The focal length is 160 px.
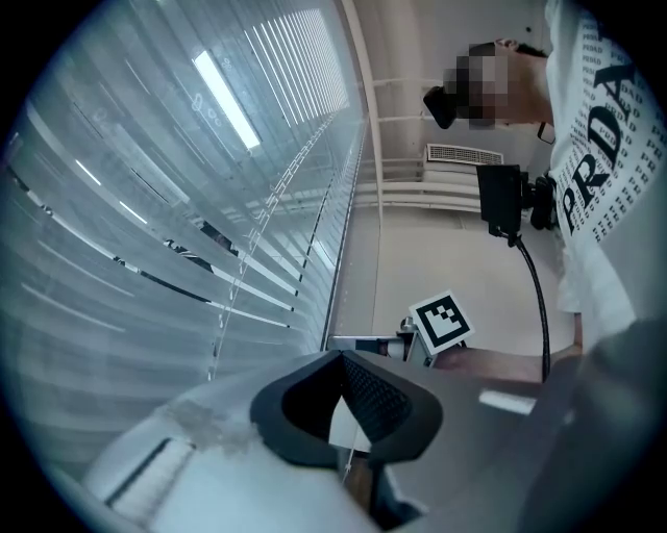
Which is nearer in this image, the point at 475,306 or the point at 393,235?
the point at 475,306

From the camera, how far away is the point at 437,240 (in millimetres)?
1957

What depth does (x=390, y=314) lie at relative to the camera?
1.648m

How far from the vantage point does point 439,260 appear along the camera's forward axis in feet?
5.948

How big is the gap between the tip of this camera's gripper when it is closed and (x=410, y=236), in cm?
228.3

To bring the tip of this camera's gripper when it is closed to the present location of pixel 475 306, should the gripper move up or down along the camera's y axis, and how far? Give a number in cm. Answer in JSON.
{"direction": "down", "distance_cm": 40.5}

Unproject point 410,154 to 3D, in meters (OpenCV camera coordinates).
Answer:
(1.088, -1.666, 1.899)

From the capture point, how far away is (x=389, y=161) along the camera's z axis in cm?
196.5

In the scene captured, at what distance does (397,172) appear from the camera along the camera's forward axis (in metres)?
2.061

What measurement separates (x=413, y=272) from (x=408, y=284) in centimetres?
18.6

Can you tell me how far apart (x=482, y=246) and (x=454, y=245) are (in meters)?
0.442

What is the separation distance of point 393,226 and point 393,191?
21.25 inches

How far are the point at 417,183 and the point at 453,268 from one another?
1.158 metres

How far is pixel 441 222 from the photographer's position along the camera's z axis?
2.084 meters

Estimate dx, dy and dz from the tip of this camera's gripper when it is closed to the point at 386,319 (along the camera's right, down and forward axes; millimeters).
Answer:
(541, 518, 1530)

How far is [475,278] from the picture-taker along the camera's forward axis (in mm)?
1586

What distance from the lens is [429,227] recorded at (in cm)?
208.8

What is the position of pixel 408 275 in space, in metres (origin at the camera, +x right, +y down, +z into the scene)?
(0.877, 0.099, 1.821)

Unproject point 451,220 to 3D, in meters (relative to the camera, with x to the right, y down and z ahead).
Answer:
(1.785, -0.731, 2.059)

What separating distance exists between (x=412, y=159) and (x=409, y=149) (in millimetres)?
181

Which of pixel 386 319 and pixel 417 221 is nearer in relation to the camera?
pixel 386 319

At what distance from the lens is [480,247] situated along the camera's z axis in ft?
5.721

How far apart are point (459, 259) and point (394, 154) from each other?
1.769 metres
